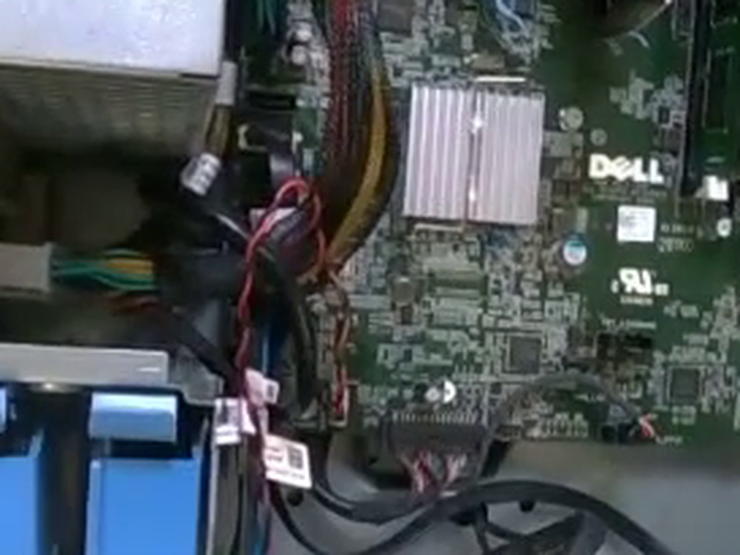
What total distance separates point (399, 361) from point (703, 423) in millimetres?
111

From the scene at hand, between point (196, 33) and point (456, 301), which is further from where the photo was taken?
point (456, 301)

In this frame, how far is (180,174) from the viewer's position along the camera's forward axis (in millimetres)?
331

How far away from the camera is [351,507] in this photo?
0.35 metres

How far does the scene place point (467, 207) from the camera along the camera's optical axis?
0.35m

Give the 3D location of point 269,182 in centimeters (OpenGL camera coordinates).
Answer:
(-3.1, 2.8, -33.2)

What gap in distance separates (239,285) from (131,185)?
0.07 m

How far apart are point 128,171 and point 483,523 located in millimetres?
162

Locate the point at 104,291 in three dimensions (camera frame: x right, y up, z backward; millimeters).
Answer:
(-69, -4, -279)

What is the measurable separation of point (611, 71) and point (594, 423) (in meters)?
0.12

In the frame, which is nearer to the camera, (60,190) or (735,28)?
(60,190)

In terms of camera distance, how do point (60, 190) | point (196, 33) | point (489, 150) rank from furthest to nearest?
point (489, 150), point (60, 190), point (196, 33)

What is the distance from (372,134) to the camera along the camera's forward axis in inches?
11.05

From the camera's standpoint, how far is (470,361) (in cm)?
35.5

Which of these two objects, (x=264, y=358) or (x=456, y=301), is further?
(x=456, y=301)

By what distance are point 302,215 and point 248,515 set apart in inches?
3.19

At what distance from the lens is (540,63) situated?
360mm

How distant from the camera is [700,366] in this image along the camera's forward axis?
374mm

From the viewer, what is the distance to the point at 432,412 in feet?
1.16

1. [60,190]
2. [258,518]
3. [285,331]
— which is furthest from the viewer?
[60,190]

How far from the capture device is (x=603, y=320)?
36.5 cm

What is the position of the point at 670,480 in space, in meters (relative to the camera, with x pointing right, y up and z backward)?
(0.108, -0.073, -0.385)

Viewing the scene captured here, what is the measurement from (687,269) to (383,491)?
0.13m
